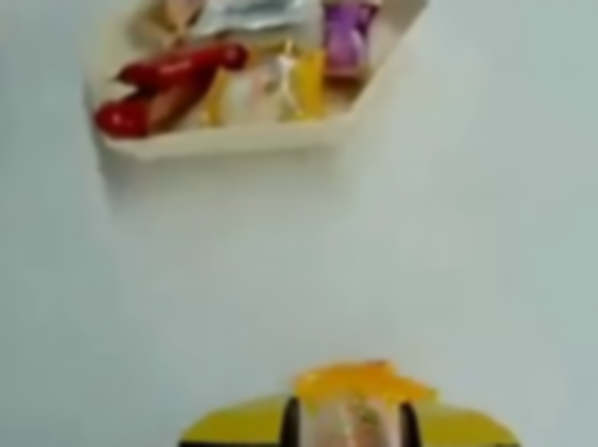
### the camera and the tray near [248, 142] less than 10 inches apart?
yes

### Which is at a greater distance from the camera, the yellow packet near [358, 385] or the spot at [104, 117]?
the spot at [104, 117]

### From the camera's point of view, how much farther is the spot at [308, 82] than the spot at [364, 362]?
about 1.7 inches

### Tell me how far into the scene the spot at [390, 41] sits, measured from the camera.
about 10.1 inches

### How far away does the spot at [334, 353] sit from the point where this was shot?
about 7.0 inches

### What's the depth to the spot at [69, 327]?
about 7.8 inches

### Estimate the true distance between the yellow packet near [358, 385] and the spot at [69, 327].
about 5.6 inches

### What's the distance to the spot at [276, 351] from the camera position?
about 7.1 inches

